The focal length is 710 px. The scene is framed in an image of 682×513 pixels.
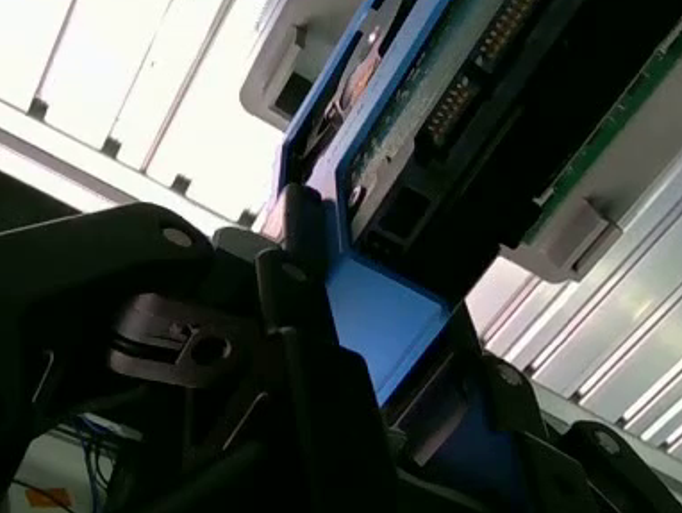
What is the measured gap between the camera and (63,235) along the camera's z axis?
9.9 centimetres

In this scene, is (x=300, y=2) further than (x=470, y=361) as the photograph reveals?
Yes

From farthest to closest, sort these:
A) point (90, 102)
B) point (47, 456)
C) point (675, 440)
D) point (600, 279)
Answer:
point (47, 456) → point (675, 440) → point (600, 279) → point (90, 102)

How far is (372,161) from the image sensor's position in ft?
0.481

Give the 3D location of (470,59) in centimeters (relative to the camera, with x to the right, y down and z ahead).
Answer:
(2.1, -3.2, 12.0)

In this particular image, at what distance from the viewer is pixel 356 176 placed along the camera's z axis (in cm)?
15.4

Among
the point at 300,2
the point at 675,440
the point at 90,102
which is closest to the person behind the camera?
the point at 300,2

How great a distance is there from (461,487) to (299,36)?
0.265 meters

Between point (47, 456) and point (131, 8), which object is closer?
point (131, 8)

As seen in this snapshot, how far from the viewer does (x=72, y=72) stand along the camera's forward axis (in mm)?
349

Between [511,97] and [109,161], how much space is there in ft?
0.965

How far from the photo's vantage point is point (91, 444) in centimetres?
131.1

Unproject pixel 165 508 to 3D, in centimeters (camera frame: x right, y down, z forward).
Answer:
(-1.8, 2.6, 7.0)

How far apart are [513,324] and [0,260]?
1.206 feet

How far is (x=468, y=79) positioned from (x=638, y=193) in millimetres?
293

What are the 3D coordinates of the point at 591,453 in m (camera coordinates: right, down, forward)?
(0.043, 0.033, 0.119)

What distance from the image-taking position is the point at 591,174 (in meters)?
0.374

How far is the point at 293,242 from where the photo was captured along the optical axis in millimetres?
132

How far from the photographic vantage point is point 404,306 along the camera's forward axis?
13.1cm

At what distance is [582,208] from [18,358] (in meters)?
0.344

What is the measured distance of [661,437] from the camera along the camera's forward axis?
0.467 m

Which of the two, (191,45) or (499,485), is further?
(191,45)

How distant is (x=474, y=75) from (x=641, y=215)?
0.309m
